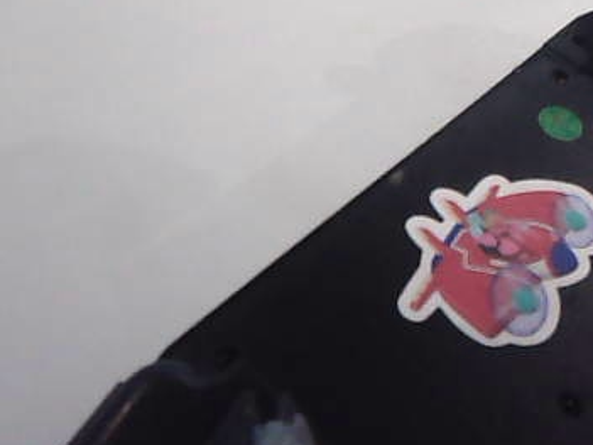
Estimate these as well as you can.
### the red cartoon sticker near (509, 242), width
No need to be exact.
0.03 metres.

